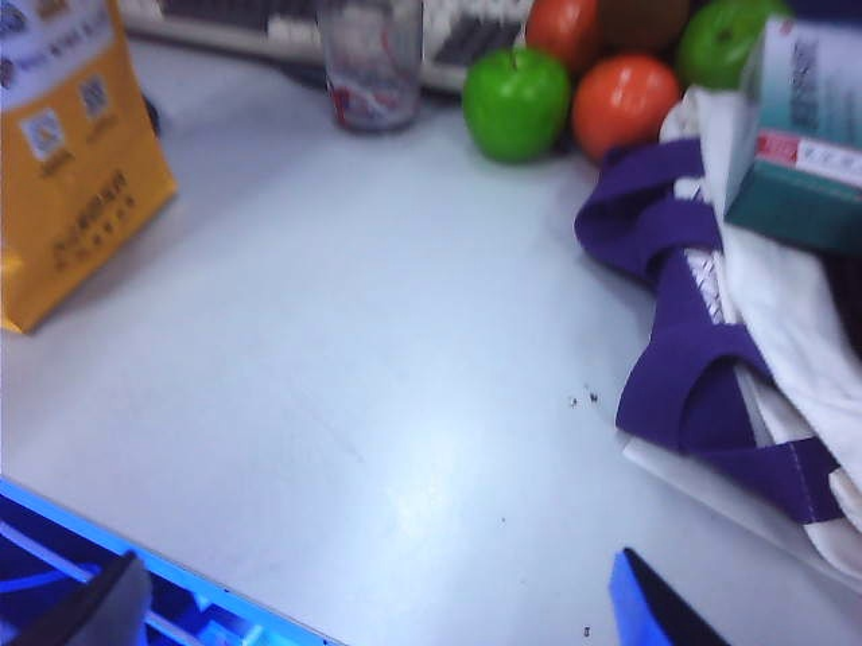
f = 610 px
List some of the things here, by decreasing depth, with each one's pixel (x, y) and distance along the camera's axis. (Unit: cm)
- red apple: [569, 31], 45.6 cm
- clear plastic cup: [372, 49], 44.9 cm
- green apple: [516, 102], 43.0 cm
- red apple: [625, 100], 42.0 cm
- green apple: [715, 46], 41.1 cm
- orange paper bag: [84, 167], 33.6 cm
- green box: [795, 176], 28.7 cm
- purple and white cloth: [745, 370], 26.7 cm

